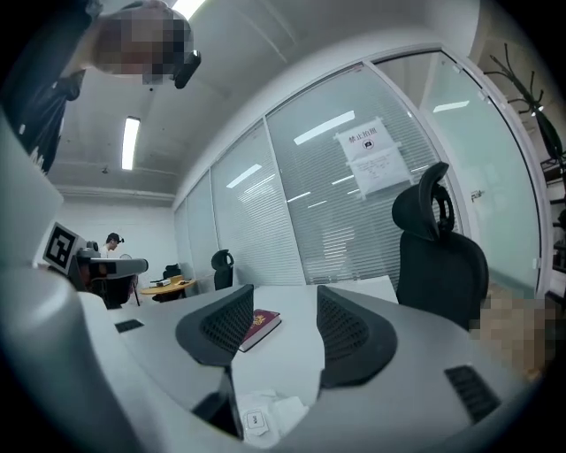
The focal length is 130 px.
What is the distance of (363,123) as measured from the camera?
26.98 inches

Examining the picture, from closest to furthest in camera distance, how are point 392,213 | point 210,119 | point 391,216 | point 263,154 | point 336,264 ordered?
point 392,213
point 391,216
point 336,264
point 263,154
point 210,119

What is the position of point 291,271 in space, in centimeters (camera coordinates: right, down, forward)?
(6.1, 37.8, 100.4)

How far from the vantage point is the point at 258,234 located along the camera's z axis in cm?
119.9

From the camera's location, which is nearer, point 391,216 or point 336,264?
point 391,216

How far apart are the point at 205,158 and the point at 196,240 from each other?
4.424ft

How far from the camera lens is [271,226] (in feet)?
3.641

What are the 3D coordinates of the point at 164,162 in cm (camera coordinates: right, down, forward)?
(-290.4, -147.3, 249.2)

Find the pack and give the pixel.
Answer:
(263, 418)

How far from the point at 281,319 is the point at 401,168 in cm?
101.1

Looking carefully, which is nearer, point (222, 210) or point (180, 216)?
point (222, 210)

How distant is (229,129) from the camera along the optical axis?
1505 mm

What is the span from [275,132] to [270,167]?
0.346m

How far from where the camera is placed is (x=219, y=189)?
5.199 feet

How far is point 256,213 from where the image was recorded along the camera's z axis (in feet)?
3.978

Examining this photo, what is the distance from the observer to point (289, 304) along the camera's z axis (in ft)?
2.186

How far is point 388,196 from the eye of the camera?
643 millimetres

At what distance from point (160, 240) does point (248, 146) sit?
3.325 meters
